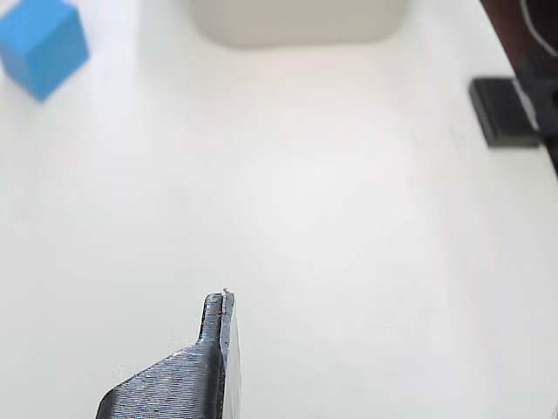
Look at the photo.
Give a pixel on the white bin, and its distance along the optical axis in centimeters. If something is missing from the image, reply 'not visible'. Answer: <298, 21>, 37.8 centimeters
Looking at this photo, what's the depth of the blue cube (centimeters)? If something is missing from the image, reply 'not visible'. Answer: 32.7 centimeters, roughly.
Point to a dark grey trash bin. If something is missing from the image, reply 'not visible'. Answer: not visible
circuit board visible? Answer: No
